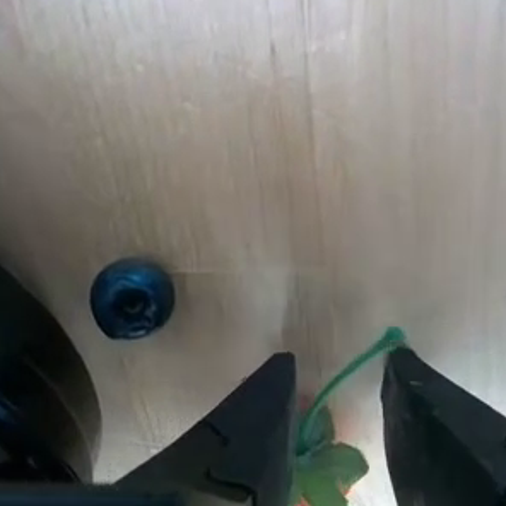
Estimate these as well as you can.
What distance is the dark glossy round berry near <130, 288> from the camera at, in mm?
Around 99 mm
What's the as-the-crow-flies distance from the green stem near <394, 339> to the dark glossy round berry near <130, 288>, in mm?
Around 49 mm
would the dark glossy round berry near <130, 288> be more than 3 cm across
Nope
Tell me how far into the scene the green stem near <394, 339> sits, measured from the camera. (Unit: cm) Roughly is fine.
Around 10 cm
